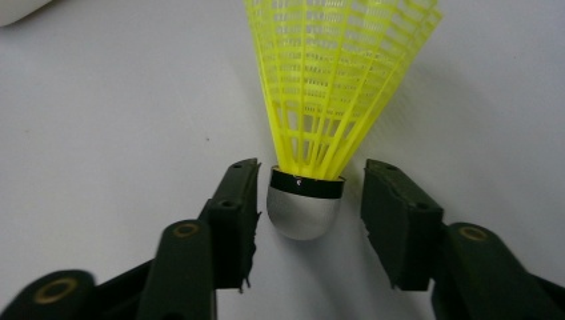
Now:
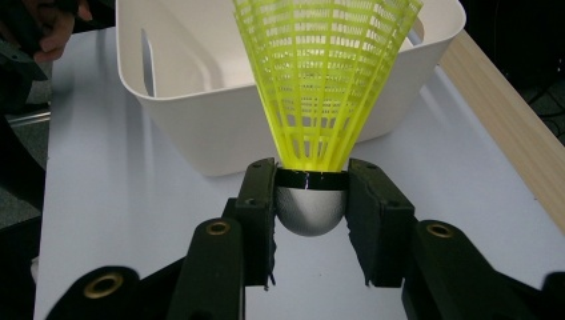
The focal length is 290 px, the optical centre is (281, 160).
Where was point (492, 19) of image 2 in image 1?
out of view
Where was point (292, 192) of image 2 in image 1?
moved
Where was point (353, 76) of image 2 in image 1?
moved
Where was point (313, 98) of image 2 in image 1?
moved
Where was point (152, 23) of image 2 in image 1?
out of view
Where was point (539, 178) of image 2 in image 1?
out of view
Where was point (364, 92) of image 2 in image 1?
moved
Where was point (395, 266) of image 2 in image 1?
on the gripper
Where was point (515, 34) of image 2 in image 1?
out of view
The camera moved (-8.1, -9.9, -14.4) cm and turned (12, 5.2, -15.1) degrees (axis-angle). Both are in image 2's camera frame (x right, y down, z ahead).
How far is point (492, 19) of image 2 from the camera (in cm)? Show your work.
Same point in image 1: out of view, so can't triangulate
Depth ≈ 112.2 cm
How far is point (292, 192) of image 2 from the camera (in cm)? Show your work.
Same point in image 1: it moved, so can't triangulate
Depth ≈ 9.1 cm
